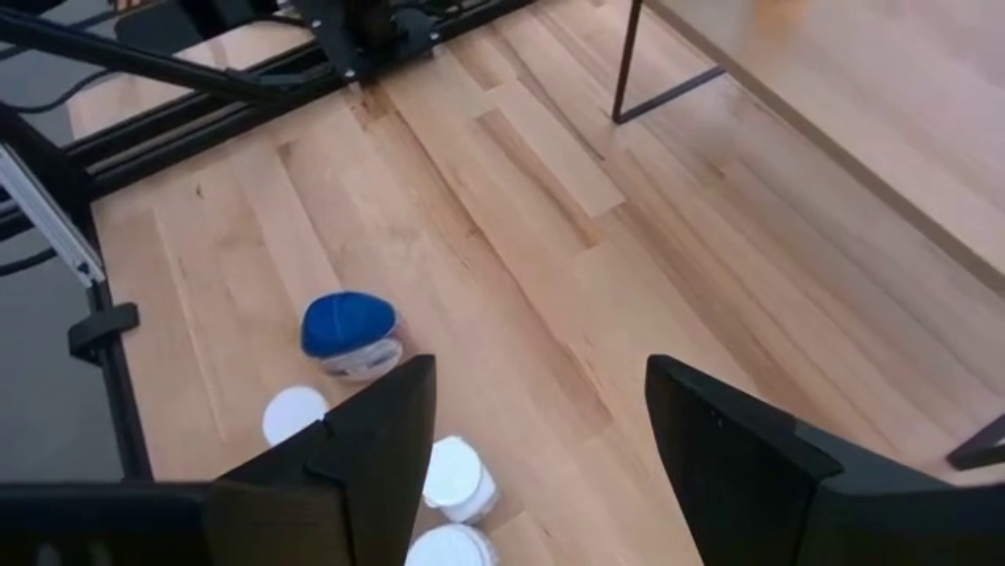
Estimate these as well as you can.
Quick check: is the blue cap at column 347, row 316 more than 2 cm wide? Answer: Yep.
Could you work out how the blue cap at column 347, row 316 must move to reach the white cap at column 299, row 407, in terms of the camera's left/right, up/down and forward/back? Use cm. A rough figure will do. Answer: 3 left, 6 down, 0 forward
